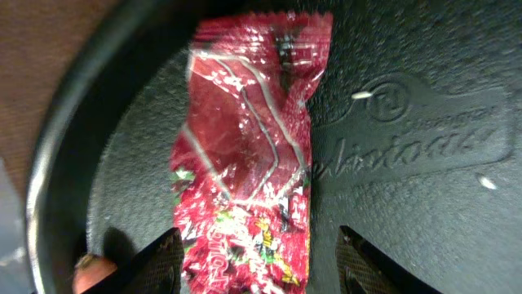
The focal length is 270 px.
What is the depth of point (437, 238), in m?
0.114
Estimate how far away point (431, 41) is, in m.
0.088
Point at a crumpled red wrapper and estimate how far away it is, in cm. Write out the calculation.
Location: (244, 155)
Edges: (174, 145), (311, 157)
Apparent size = √((311 − 174)² + (157 − 145)²) = 138 px
Physical size ≈ 5.5 cm
Depth = focal length × physical size ÷ apparent size = 270 × 5.5 ÷ 138 = 10.8 cm
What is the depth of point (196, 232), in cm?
11.2
